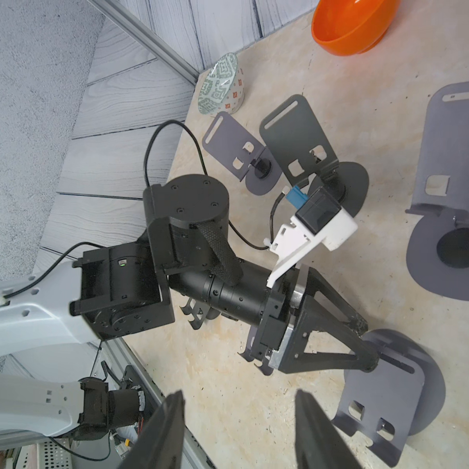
The distance separating the nearly flat phone stand at x=394, y=390 from the fingertips is 20.7 centimeters.
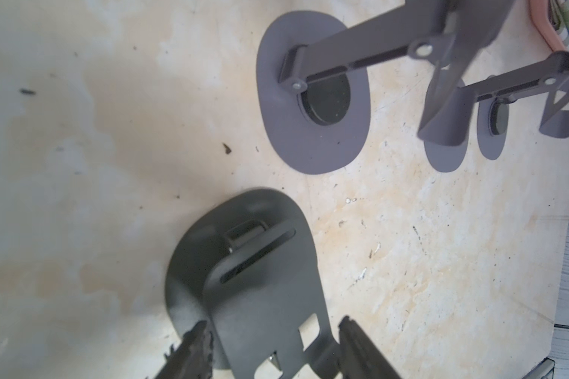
The distance separating the folded phone stand at x=252, y=279 from the fingertips is 2.5 centimeters.
